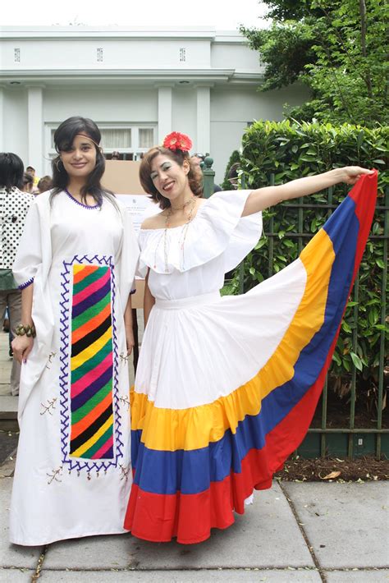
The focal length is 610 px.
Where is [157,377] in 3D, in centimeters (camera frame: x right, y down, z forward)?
(-18, 43, 308)

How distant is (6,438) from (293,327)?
2656 mm

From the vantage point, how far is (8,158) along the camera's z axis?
17.6ft

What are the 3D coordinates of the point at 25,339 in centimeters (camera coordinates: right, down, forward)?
(-86, 24, 310)

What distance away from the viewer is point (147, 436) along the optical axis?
9.77 ft

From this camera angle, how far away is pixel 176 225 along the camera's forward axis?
10.4ft

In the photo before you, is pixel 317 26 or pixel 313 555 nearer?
pixel 313 555

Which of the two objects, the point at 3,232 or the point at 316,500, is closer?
the point at 316,500

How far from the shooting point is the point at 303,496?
3701mm

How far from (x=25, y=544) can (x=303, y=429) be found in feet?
5.10

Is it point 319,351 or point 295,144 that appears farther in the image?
point 295,144

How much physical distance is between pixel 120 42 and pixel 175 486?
1706 cm

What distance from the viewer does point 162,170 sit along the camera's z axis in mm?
3127

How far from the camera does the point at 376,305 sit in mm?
4133

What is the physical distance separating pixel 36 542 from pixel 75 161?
1.94 metres

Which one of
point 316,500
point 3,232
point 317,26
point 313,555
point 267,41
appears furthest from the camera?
point 267,41

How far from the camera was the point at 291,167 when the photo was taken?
4059 mm

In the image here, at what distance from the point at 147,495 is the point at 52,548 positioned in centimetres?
62

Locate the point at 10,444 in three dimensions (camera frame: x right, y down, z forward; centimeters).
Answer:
(-139, 116, 463)

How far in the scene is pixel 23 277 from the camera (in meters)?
3.10

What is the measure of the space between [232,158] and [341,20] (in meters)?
8.32

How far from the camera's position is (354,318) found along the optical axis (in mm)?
4035

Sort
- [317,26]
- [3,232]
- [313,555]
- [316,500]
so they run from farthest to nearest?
[317,26], [3,232], [316,500], [313,555]
